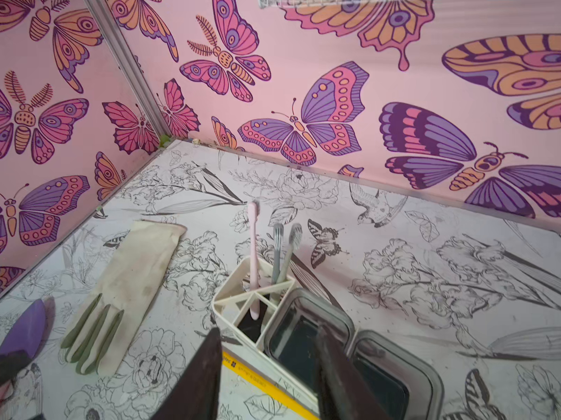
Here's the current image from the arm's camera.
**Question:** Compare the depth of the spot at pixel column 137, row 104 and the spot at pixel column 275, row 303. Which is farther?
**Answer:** The spot at pixel column 137, row 104.

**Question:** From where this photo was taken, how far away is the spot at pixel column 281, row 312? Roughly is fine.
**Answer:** ~27 cm.

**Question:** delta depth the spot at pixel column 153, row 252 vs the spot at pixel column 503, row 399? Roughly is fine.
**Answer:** ~15 cm.

